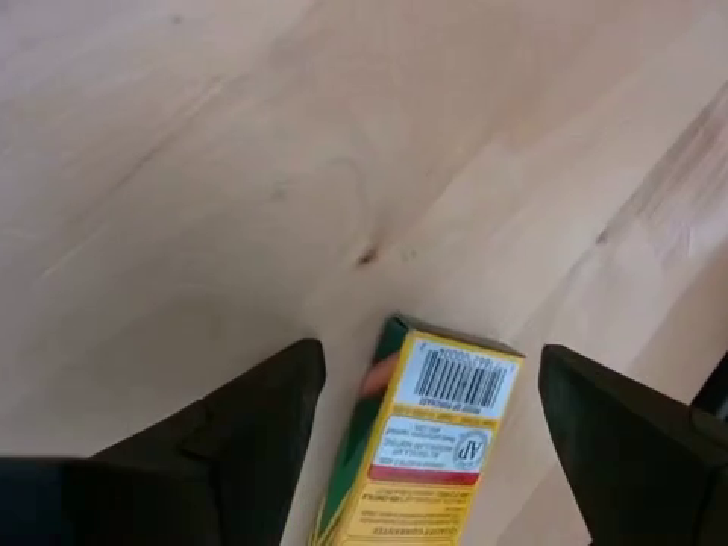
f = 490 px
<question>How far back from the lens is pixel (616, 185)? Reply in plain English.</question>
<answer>About 12.9 centimetres.</answer>
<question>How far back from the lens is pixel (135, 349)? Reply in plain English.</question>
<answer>About 8.9 centimetres.</answer>
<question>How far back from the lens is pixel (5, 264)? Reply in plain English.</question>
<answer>About 7.9 centimetres.</answer>
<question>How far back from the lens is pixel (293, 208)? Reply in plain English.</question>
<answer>About 9.5 centimetres.</answer>
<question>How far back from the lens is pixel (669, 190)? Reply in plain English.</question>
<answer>About 13.8 centimetres.</answer>
